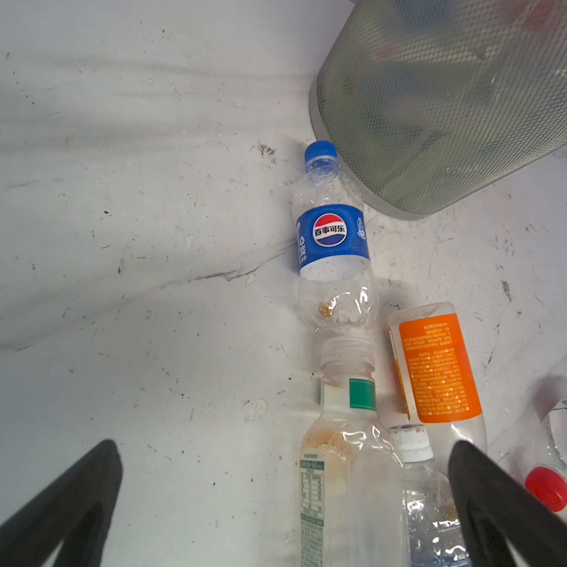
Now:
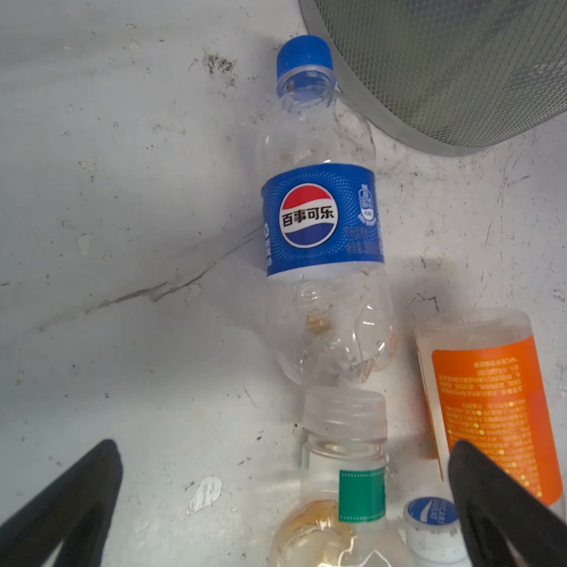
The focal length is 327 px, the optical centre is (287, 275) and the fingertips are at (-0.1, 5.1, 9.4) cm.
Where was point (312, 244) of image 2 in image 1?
[332, 245]
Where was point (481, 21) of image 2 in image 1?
[415, 143]
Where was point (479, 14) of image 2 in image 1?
[414, 140]
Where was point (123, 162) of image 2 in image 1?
[212, 197]
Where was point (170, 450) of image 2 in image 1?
[235, 377]
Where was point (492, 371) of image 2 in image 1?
[434, 331]
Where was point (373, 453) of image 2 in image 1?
[366, 373]
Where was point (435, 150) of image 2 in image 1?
[393, 214]
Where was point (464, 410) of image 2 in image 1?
[420, 358]
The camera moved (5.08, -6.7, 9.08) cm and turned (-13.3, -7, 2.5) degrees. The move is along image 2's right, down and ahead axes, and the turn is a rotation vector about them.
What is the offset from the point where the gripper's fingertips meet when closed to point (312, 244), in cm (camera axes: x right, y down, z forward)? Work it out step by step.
Same point in image 1: (332, 245)
Lens distortion: small
With the camera's turn undone = (332, 245) rotated by (13.3, 7, -2.5) degrees = (374, 160)
Disparity in y = 160 - 244 = -84 px
Pixels from centre = 160 - 275 = -115 px
Depth = (focal length * move down - pixels from centre * move ahead) / disparity = (327 * (-6.7) - (-115) * 9.08) / (-84) = (-2190.9 - (-1044.2)) / (-84) = -1146.7 / (-84) = 13.7 cm
Right of the camera = (x - centre x) * depth / focal length = (312 - 287) * 13.7 / 327 = 1.0 cm
Down from the camera = (y - centre y) * depth / focal length = (244 - 275) * 13.7 / 327 = -1.3 cm
Offset = (right, down, depth) - fingertips = (1.0, -1.3, 13.7) - (-0.1, 5.1, 9.4) = (1.1, -6.4, 4.3) cm
Between the fingers? no
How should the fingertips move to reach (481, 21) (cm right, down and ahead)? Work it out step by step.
Same point in image 1: (415, 143)
Lens distortion: small
With the camera's turn undone = (415, 143) rotated by (13.3, 7, -2.5) degrees = (478, 23)
Disparity in x = 478 - 481 = -3 px, too small to triangulate
Depth ~ 14.7 cm
Right of the camera ~ 8.8 cm
Down from the camera ~ -10.7 cm
Offset = (right, down, depth) - fingertips = (8.8, -10.7, 14.7) - (-0.1, 5.1, 9.4) = (8.9, -15.8, 5.3) cm
Between the fingers? no
